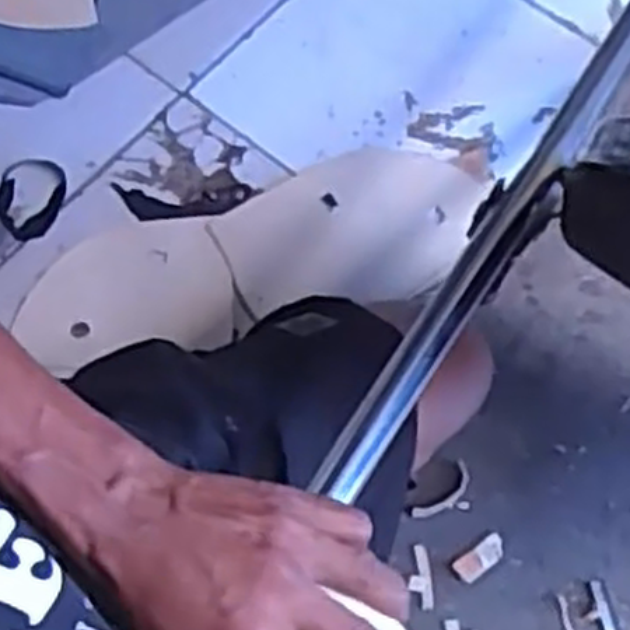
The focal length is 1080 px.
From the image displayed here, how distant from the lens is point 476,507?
0.874m

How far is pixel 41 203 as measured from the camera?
952mm

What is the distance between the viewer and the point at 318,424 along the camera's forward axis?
2.160ft

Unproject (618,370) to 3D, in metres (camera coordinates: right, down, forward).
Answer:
(0.251, 0.046, 0.930)

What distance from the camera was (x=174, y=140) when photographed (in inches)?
38.62

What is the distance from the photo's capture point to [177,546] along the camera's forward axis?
0.455 meters

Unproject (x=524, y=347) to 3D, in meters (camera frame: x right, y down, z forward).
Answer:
(0.177, 0.028, 0.941)

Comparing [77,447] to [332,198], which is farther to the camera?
[332,198]

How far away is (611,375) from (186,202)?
0.391 m

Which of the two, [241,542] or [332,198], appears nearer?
[241,542]

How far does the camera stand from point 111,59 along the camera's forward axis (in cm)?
101.5

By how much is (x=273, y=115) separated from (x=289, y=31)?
0.322 ft

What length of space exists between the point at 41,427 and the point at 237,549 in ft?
0.328

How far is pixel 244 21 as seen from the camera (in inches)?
41.17

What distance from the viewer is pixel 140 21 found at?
3.422 ft

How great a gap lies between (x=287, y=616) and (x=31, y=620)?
0.113 meters

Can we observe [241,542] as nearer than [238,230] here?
Yes

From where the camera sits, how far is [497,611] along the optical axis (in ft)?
2.765

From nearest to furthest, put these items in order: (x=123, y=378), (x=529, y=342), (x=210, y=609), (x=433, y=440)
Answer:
(x=210, y=609)
(x=123, y=378)
(x=433, y=440)
(x=529, y=342)

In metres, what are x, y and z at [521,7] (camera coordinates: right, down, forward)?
(0.196, -0.293, 1.049)

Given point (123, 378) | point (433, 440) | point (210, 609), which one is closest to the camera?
point (210, 609)

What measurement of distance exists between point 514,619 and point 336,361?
0.906ft

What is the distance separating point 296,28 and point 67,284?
335mm
